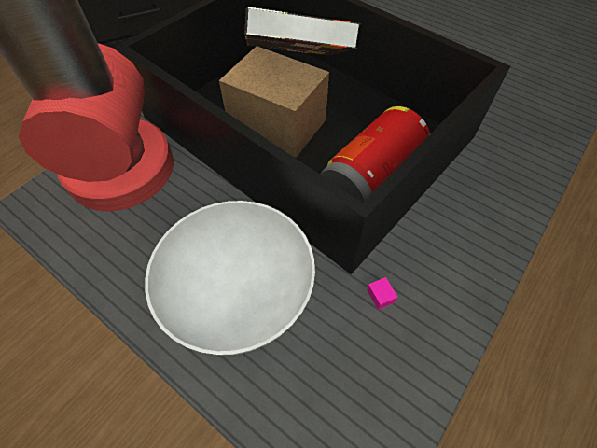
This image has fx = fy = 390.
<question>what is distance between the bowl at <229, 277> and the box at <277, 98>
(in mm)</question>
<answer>232</answer>
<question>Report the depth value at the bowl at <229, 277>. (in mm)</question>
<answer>456</answer>
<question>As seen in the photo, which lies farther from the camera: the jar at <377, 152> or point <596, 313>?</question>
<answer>point <596, 313></answer>
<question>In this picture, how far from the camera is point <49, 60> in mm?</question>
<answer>363</answer>
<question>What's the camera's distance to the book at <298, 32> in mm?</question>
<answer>413</answer>
